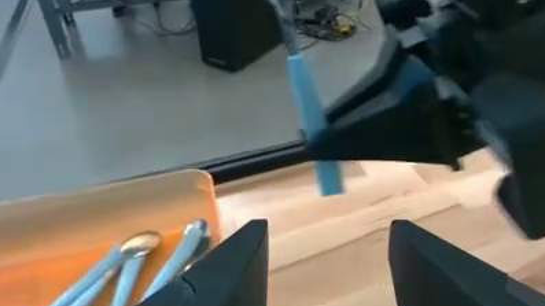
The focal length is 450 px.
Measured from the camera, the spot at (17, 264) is 16.4 in away.
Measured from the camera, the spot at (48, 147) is 79.4 in away.
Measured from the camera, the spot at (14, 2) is 141.7 in away.
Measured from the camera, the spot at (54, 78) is 100.1 in away.
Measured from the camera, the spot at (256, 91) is 92.7 in away.
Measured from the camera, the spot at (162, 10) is 130.5 in away.
